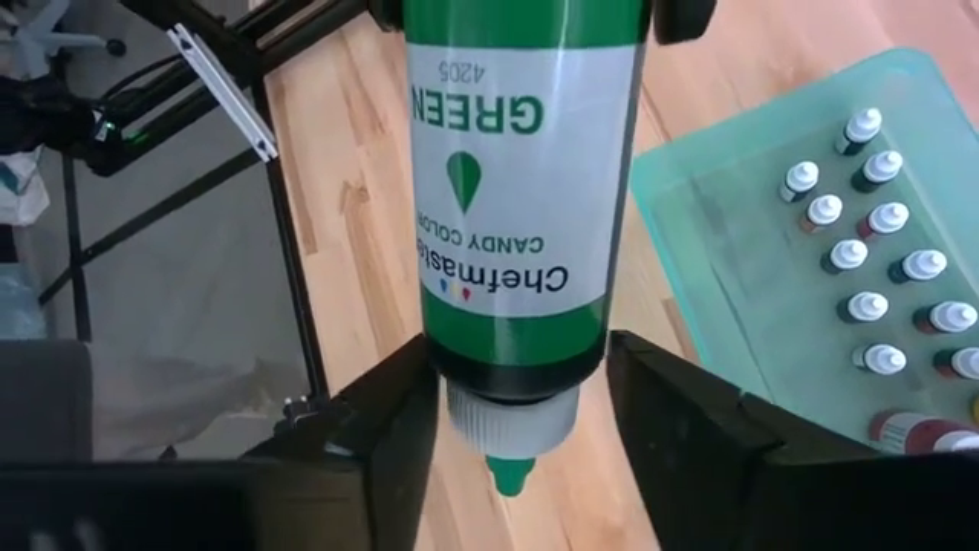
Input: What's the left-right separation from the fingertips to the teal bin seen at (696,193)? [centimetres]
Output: right by 15.4
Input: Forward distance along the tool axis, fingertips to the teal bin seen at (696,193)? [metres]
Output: 0.293
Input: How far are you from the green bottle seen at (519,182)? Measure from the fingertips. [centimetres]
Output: 5.4
